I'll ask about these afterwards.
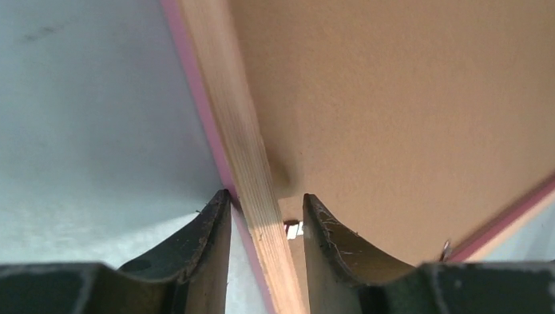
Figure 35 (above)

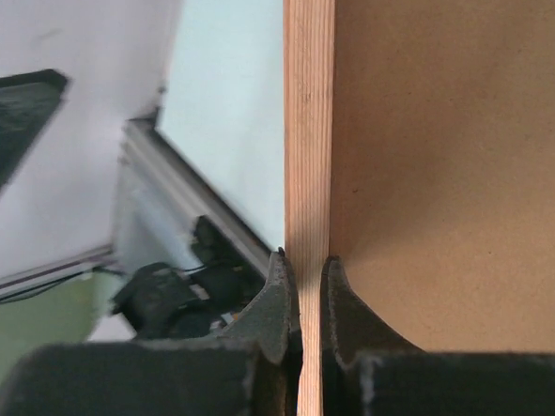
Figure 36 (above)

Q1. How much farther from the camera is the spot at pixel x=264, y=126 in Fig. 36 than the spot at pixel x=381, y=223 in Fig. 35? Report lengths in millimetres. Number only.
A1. 229

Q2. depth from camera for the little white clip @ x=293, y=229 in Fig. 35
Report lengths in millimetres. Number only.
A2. 175

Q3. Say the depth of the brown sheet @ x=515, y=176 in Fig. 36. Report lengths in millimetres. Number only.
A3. 149

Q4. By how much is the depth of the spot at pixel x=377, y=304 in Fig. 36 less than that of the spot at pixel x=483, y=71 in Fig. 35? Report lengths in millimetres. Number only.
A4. 52

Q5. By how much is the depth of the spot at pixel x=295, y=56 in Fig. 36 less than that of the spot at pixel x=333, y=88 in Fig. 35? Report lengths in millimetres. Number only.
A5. 38

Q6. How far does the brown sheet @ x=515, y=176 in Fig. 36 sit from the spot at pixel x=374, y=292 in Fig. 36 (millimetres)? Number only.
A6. 71

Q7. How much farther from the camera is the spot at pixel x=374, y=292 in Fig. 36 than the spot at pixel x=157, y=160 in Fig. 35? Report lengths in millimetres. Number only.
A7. 28

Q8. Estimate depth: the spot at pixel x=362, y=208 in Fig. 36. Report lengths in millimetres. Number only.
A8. 149

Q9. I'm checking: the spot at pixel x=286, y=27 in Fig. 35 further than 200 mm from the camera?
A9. no

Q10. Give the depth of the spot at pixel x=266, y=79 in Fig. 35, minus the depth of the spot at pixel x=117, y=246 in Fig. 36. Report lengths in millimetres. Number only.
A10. -661

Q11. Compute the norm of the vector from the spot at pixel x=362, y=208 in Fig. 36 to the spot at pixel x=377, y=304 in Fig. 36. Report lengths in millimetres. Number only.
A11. 40

